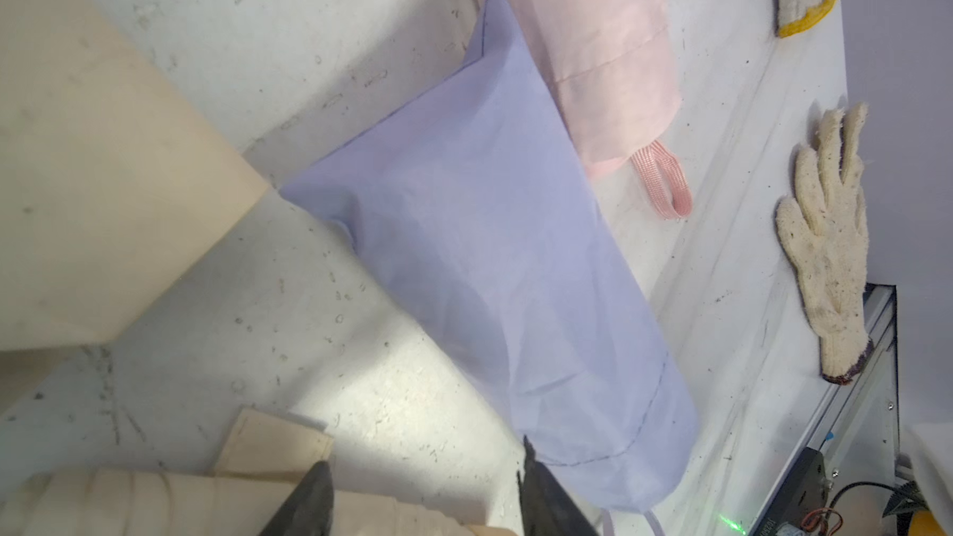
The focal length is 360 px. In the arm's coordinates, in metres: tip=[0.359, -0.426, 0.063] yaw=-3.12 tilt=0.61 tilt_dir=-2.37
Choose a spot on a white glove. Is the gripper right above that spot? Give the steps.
White glove: pixel (820, 221)
Where the gripper would land: (385, 421)
Error right in the picture ~ 0.337 m
Error up in the picture ~ 0.077 m
Picture right, in the arm's axes = (cos(yaw), sin(yaw)) = (cos(-3.12), sin(-3.12)) = (-1.000, -0.022)
Picture up, in the arm's axes = (-sin(yaw), cos(yaw)) = (0.022, -1.000)
Move = error right * picture right + error up * picture up = 0.337 * (-1.000, -0.022) + 0.077 * (0.022, -1.000) = (-0.335, -0.084) m
Goal = tip + move = (0.359, -0.426) + (-0.335, -0.084) = (0.024, -0.510) m
Distance to move = sqrt((-0.335)**2 + (-0.084)**2) = 0.345 m
Lined up (within 0.02 m)? 0.345 >= 0.02, so no
